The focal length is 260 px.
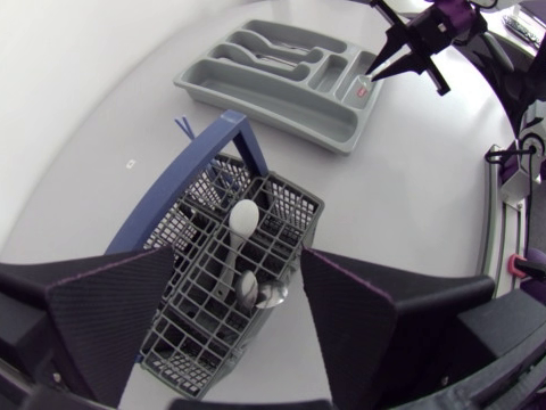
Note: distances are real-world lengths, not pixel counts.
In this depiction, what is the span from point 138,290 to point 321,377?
0.290 metres

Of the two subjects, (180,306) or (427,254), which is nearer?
(180,306)

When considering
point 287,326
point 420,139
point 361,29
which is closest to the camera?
point 287,326

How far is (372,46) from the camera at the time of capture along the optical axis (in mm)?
522

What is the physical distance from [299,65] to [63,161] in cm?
58.2

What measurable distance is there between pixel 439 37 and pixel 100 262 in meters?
0.378

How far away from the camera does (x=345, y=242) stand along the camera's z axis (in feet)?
1.109

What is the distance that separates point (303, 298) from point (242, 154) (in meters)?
0.200

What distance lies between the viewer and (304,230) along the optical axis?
226 mm

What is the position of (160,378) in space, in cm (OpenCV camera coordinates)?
(-9.3, 15.6, 17.4)

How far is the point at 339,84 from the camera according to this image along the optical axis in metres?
0.407

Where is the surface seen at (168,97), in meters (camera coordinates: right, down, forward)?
(-0.227, -0.236, 0.499)

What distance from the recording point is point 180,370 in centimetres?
17.7

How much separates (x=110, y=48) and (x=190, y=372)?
28.92 inches

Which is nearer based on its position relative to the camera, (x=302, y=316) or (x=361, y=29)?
(x=302, y=316)

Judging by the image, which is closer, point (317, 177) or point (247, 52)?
point (317, 177)

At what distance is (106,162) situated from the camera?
44.1 cm

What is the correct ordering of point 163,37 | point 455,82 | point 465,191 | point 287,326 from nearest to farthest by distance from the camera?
point 287,326 → point 465,191 → point 455,82 → point 163,37

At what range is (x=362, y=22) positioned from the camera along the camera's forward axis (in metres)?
0.581

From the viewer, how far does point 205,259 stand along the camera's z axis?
221mm

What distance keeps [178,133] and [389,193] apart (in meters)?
0.383

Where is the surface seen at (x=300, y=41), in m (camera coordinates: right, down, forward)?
(0.072, -0.375, 0.510)

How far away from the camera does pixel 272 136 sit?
422mm
